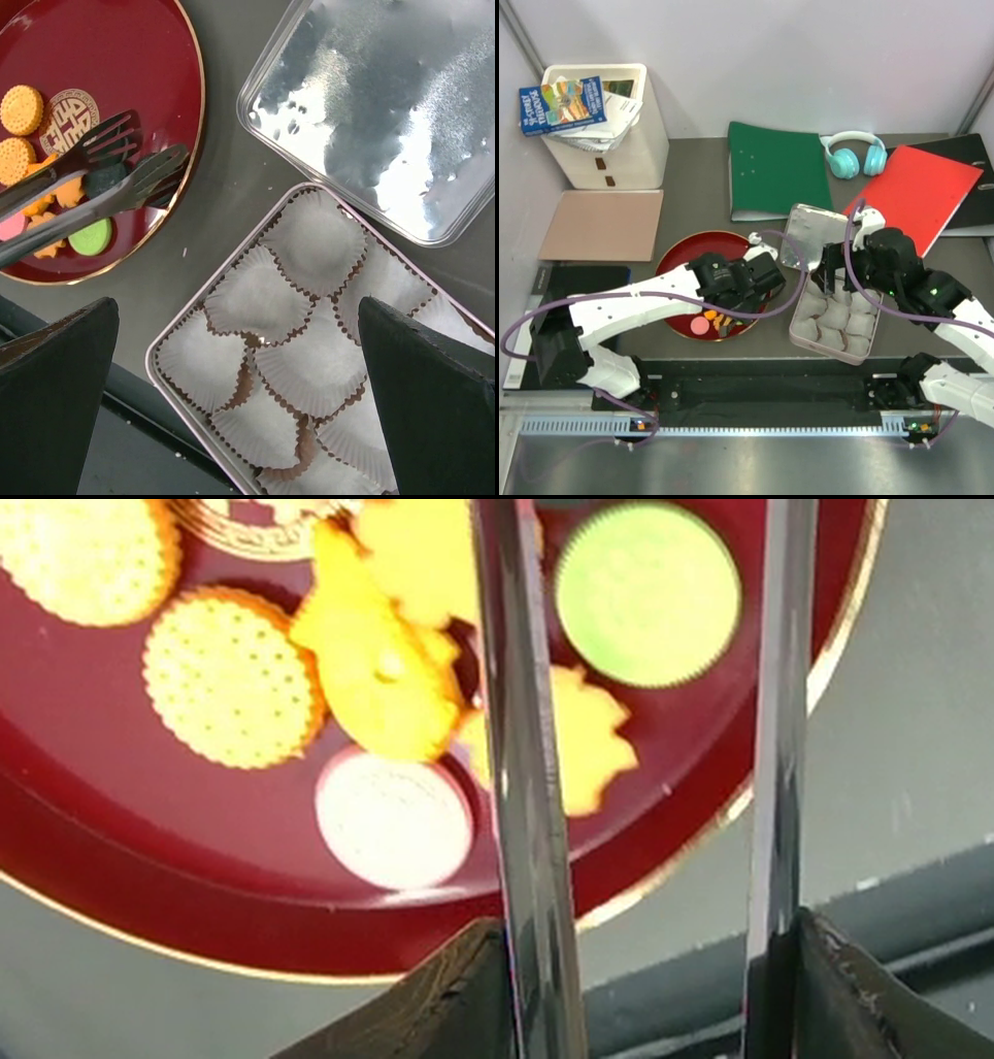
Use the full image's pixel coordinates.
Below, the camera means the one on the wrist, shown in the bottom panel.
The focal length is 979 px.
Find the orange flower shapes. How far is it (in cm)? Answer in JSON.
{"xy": [386, 622], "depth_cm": 23.9}
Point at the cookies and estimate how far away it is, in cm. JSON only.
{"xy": [233, 675], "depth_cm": 25.3}
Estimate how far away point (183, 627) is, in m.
0.25
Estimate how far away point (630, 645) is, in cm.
23.8
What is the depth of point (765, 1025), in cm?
13.4
